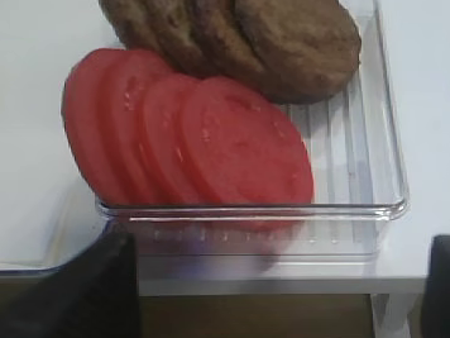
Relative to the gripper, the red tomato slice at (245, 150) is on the left.
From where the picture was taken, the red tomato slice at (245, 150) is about 29.7 centimeters away.
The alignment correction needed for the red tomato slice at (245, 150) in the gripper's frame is 1.7 centimeters left and 4.0 centimeters down.
